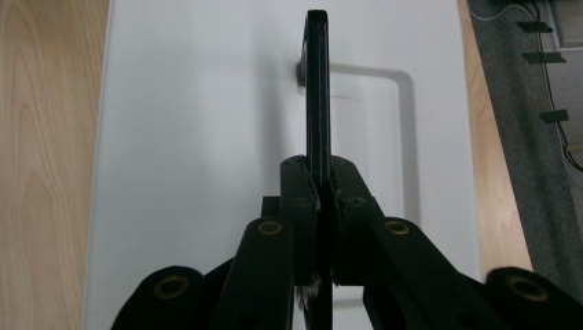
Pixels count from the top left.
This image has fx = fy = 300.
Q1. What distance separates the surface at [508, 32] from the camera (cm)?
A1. 121.8 cm.

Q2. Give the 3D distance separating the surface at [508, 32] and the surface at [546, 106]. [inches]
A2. 13.5 in.

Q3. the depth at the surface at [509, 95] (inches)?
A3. 46.5 in.

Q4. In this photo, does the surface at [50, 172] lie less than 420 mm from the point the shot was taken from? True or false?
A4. True.

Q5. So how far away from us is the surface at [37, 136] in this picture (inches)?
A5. 9.8 in.

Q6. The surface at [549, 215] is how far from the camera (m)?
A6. 1.156 m.

